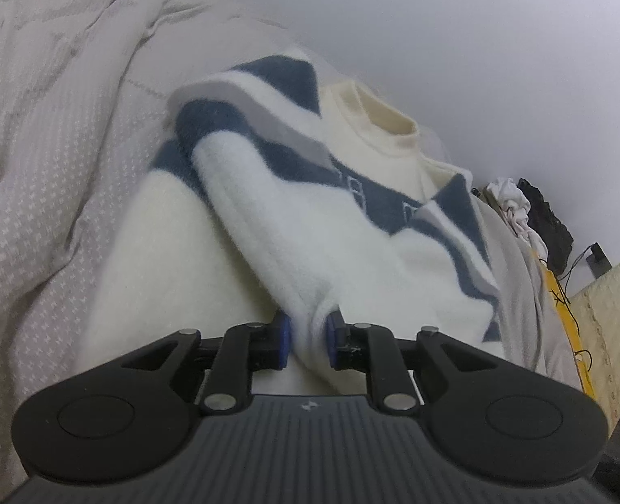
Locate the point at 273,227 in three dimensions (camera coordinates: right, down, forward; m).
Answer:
(-0.018, -0.013, 0.153)

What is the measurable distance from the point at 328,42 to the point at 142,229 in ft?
3.71

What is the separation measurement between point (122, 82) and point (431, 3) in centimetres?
107.6

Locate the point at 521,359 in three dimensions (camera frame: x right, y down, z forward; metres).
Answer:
(0.350, 0.181, 0.390)

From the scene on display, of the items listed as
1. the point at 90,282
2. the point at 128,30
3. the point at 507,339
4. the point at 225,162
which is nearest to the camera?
the point at 90,282

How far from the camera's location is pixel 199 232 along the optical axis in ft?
0.54

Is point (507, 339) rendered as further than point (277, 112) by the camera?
Yes

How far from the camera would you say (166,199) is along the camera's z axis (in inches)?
6.23

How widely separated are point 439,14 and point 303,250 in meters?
1.13

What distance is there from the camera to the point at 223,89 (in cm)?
20.3

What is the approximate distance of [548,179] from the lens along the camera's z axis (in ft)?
3.16

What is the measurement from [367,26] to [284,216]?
108.9cm

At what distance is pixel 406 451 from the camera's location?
0.150ft

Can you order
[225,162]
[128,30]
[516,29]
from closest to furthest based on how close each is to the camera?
[225,162], [128,30], [516,29]

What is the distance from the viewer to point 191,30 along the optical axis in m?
0.35

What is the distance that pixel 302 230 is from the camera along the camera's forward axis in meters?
0.16

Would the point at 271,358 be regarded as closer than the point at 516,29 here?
Yes

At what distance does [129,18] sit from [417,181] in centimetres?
48.2

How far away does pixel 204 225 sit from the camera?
169mm

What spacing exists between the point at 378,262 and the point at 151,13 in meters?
0.45

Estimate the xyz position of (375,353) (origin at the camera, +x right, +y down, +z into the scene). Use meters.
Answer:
(0.019, 0.030, 0.085)

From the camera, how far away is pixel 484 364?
0.07 m
